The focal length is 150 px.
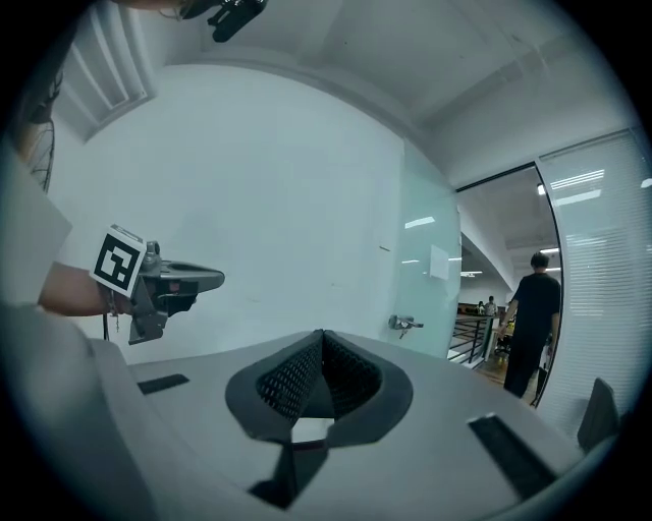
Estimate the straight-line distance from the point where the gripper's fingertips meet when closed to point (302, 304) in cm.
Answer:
62.6

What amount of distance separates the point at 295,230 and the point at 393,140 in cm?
119.7

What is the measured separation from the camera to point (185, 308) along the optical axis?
20.3cm

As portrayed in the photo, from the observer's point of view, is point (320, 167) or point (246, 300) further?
point (320, 167)

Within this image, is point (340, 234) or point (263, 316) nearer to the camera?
point (263, 316)

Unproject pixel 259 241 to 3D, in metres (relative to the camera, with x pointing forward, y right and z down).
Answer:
(0.651, -0.293, -0.079)

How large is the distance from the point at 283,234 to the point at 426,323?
117.6 centimetres

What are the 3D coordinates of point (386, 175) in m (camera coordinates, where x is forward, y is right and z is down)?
(0.977, 0.438, -0.599)

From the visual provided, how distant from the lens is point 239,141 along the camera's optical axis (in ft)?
2.068

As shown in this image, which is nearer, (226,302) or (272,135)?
(226,302)

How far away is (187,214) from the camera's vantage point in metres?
0.534

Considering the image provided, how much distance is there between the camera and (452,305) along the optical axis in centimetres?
109.4

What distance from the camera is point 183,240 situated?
524 millimetres

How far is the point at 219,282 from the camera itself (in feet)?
0.695

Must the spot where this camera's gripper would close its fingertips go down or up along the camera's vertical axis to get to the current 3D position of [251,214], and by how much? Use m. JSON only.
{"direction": "up", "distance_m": 0.258}

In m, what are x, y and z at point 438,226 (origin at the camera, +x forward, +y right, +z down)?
(1.094, 0.939, -0.273)

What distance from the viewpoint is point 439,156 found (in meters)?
1.442

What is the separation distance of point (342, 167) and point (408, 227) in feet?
1.932

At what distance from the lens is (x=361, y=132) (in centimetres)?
93.4

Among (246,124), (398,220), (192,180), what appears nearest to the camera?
(192,180)

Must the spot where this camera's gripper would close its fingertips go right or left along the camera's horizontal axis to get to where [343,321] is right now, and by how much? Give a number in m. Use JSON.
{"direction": "right", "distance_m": 0.105}

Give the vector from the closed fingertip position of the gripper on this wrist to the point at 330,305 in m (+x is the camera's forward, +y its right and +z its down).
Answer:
(0.648, 0.034, 0.182)

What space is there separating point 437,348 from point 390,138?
6.046 feet

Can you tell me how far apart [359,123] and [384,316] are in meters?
1.405

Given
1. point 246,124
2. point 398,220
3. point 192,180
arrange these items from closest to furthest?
point 192,180 → point 246,124 → point 398,220

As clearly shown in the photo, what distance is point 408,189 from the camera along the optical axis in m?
1.012

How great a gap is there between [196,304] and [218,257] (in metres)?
0.225
